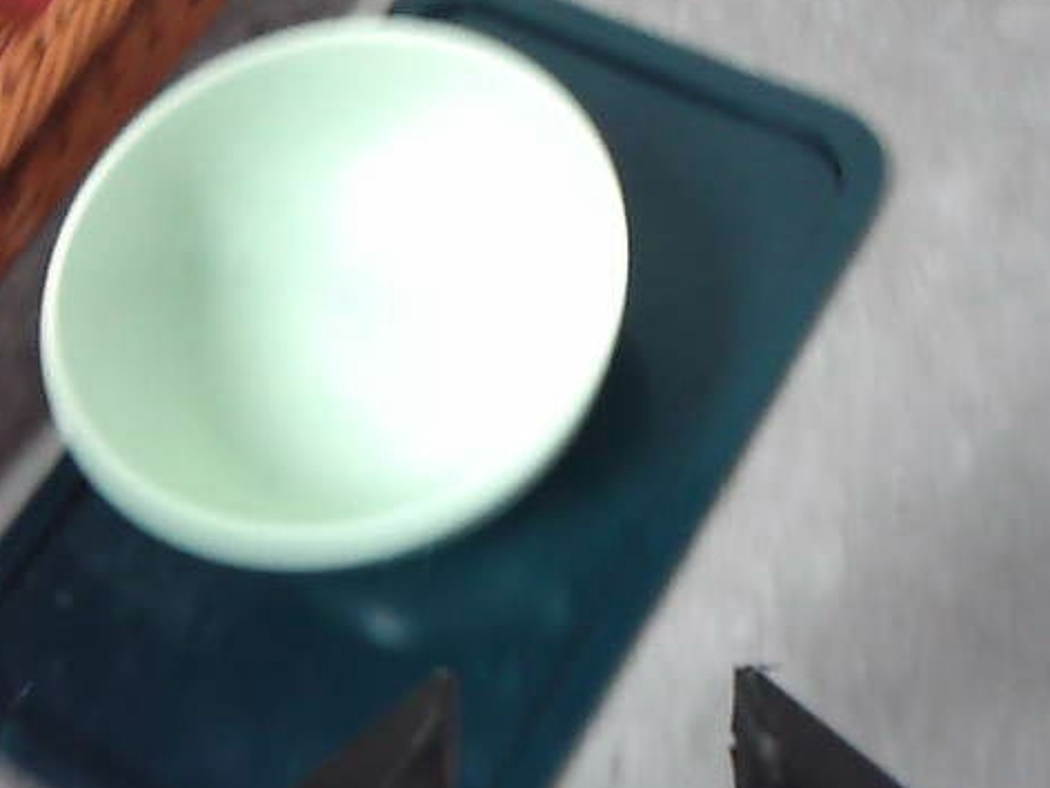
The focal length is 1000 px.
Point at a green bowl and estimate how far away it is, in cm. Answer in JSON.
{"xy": [337, 288], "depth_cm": 27.8}
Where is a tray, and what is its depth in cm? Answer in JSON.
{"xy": [167, 686], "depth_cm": 25.8}
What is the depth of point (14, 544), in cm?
27.2
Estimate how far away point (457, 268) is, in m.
0.275
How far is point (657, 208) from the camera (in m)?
0.288
